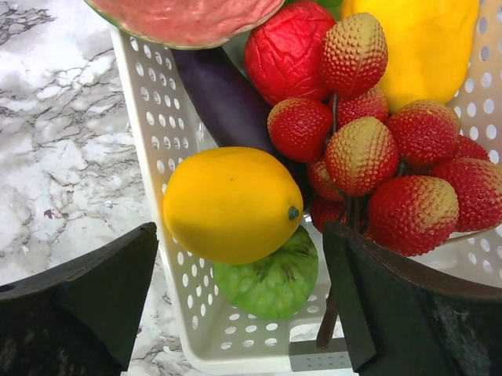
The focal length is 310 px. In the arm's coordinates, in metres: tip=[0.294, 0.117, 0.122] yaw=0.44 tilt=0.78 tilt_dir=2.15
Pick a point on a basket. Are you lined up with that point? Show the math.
Basket: pixel (225, 341)
Where the gripper would land if lowered straight down: (241, 230)
Offset right in the picture ≈ -0.021 m
Offset up in the picture ≈ -0.086 m
Picture right, in the arm's axes = (cos(yaw), sin(yaw)) = (cos(0.44), sin(0.44)) = (0.905, 0.426)
Picture up, in the arm's axes = (-sin(yaw), cos(yaw)) = (-0.426, 0.905)
Move = offset right × picture right + offset up × picture up = -0.021 × (0.905, 0.426) + (-0.086) × (-0.426, 0.905) = (0.018, -0.087) m
New position = tip + move = (0.294, 0.117) + (0.018, -0.087) = (0.312, 0.030) m
Distance to move = √(0.018² + (-0.087)²) = 0.089 m
Lined up (within 0.02 m)? 0.089 ≥ 0.02, so no
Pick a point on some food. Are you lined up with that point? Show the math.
Food: pixel (271, 287)
Where the gripper would land if lowered straight down: (241, 230)
Offset right in the picture ≈ 0.010 m
Offset up in the picture ≈ -0.044 m
Picture right, in the arm's axes = (cos(yaw), sin(yaw)) = (cos(0.44), sin(0.44)) = (0.905, 0.426)
Picture up, in the arm's axes = (-sin(yaw), cos(yaw)) = (-0.426, 0.905)
Move = offset right × picture right + offset up × picture up = 0.010 × (0.905, 0.426) + (-0.044) × (-0.426, 0.905) = (0.028, -0.036) m
New position = tip + move = (0.294, 0.117) + (0.028, -0.036) = (0.322, 0.081) m
Distance to move = √(0.028² + (-0.036)²) = 0.046 m
Lined up (within 0.02 m)? 0.046 ≥ 0.02, so no
